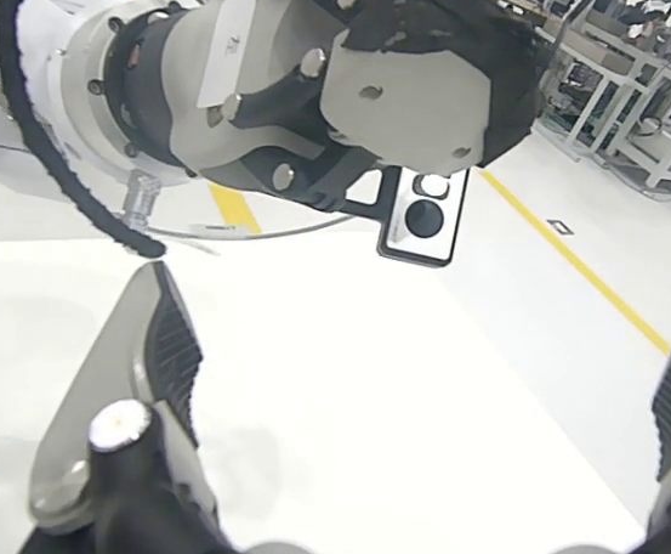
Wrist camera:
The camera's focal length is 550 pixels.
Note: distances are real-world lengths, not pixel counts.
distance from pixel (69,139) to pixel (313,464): 29.6 centimetres
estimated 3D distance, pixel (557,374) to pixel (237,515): 156.3 centimetres
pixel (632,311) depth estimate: 217.1 centimetres
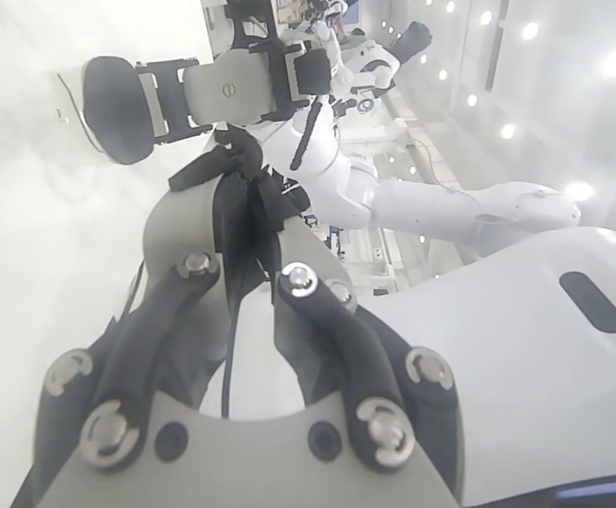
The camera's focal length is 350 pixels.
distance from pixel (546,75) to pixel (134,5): 519.8 centimetres
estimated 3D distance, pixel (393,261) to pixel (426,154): 172.9 centimetres
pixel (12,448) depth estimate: 26.8 centimetres
